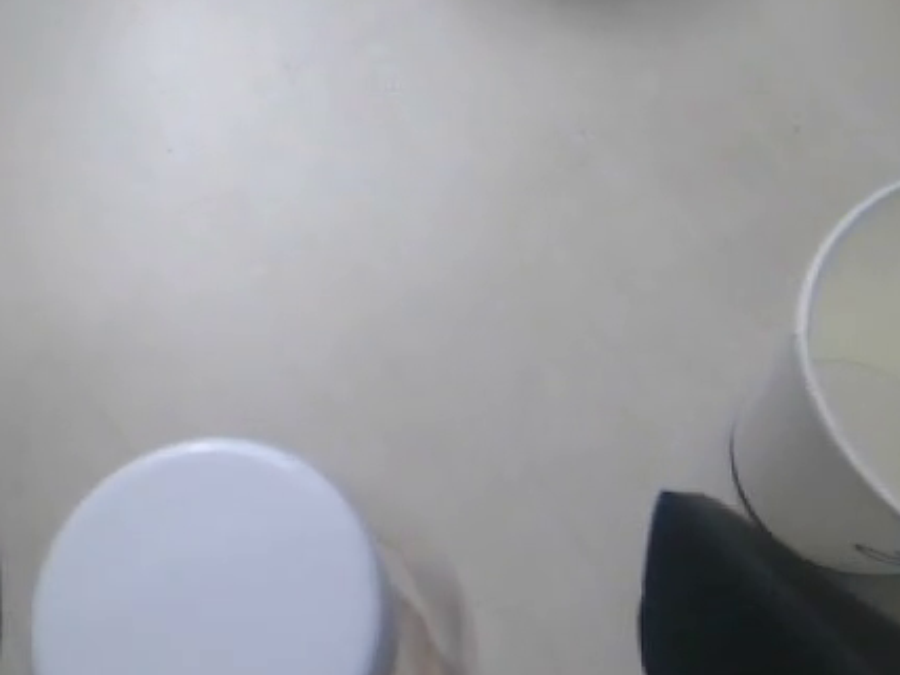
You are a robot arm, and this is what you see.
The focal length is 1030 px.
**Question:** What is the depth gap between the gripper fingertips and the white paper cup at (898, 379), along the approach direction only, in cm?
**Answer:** Around 13.6 cm

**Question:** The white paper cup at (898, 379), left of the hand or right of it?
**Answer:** Right

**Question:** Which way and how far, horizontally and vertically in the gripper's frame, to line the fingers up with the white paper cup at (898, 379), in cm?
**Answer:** Right: 14.5 cm; down: 4.2 cm

